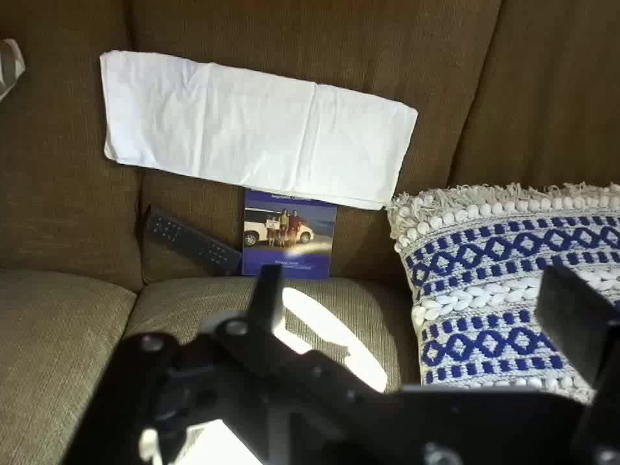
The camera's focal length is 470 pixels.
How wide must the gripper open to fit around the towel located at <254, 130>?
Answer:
Somewhere near 17.7 cm.
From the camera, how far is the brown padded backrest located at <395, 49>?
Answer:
About 70.1 cm.
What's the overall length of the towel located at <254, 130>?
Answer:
46.7 cm.
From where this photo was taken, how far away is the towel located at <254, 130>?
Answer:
Looks like 74.1 cm.
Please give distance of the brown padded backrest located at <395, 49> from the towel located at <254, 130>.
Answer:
Best guess: 24.4 cm.
